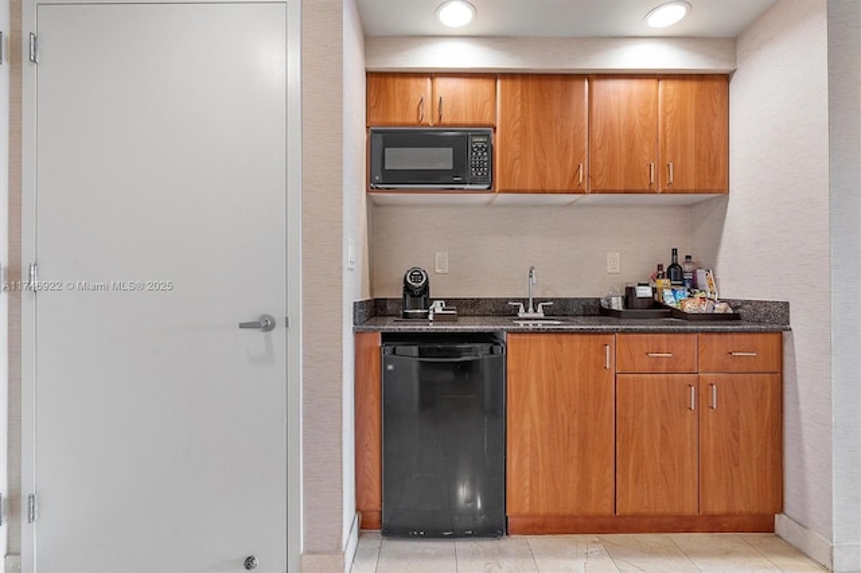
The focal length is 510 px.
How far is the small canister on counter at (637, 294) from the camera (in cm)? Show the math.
Edge pixels: (624, 296), (653, 296)
Physical size ≈ 15.6 cm
Size in pixels = 653 − 624 = 29 px
Depth = focal length × physical size ÷ size in pixels = 510 × 15.6 ÷ 29 = 274.3 cm
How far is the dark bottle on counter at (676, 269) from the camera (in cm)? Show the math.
Edge pixels: (675, 247), (675, 285)
Physical size ≈ 20.6 cm
Size in pixels = 285 − 247 = 38 px
Depth = focal length × physical size ÷ size in pixels = 510 × 20.6 ÷ 38 = 276.5 cm
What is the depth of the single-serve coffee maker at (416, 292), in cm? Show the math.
Edge pixels: (416, 266), (416, 319)
Physical size ≈ 26.6 cm
Size in pixels = 319 − 266 = 53 px
Depth = focal length × physical size ÷ size in pixels = 510 × 26.6 ÷ 53 = 256.0 cm
